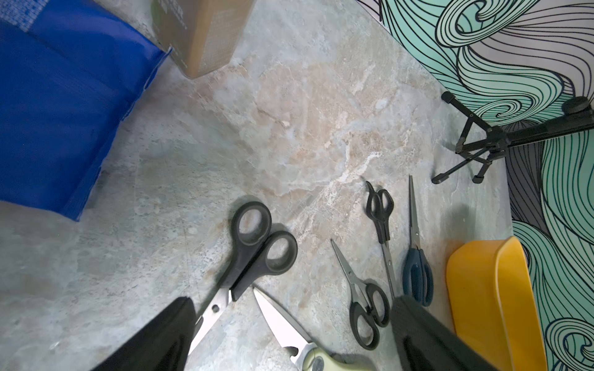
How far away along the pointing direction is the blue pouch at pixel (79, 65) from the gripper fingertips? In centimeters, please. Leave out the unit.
6.3
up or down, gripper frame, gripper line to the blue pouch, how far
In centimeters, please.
9.3 up
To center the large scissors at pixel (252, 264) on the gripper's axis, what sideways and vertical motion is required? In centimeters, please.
3.1 to the left; 3.4 down
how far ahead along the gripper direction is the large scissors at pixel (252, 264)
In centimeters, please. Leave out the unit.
5.8
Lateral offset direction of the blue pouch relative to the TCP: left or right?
left
